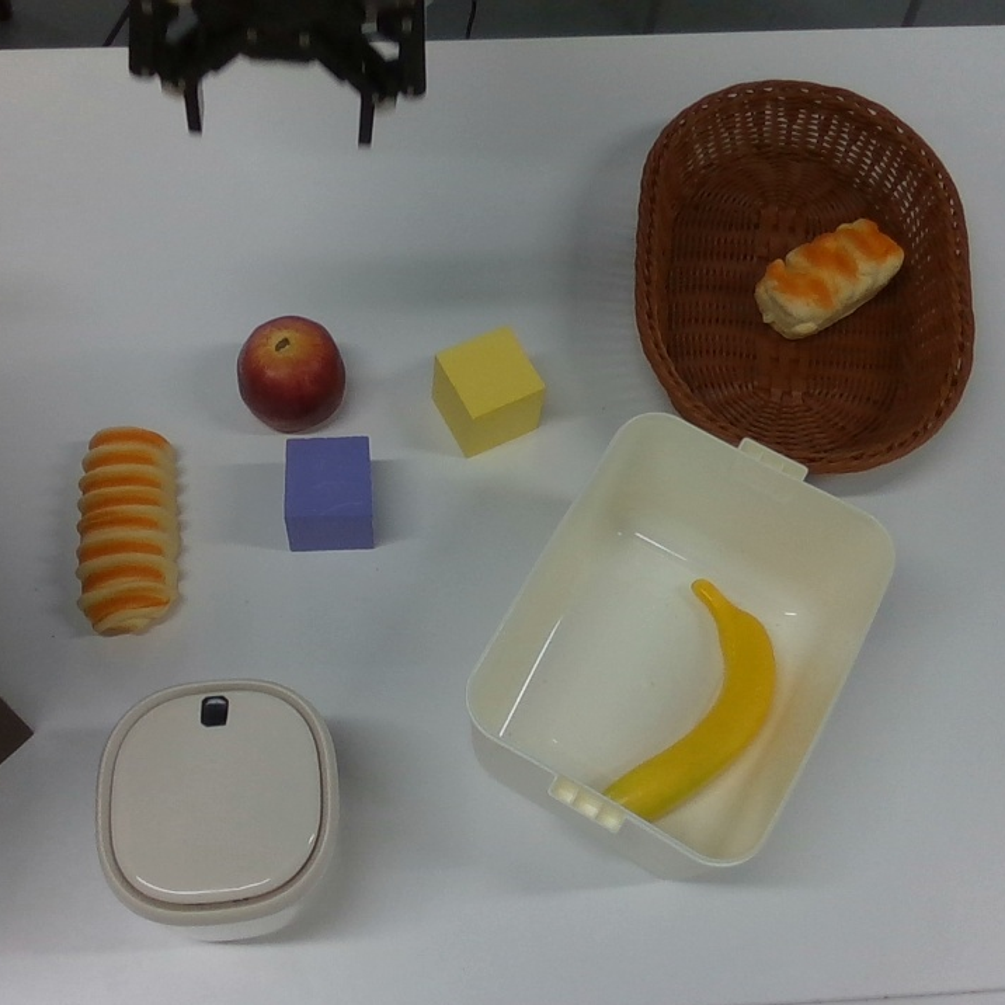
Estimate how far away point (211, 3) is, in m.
0.592
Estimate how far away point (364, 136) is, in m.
0.684
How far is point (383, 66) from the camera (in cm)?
65.2
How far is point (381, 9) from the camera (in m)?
0.605
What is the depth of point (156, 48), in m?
0.619
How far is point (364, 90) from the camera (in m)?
0.647
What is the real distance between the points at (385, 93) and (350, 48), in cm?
2.9
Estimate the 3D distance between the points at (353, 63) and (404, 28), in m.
0.037
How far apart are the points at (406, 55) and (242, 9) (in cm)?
9.3
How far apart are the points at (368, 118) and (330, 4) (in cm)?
10.3
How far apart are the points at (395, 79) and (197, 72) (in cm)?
10.1
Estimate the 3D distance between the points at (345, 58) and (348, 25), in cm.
1.9
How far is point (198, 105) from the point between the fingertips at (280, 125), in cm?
4.7
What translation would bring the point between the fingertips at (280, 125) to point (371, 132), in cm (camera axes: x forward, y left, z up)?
-0.4, -5.1, -0.5
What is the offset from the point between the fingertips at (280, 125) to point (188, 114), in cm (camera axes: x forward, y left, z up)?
-2.5, 4.5, -0.2
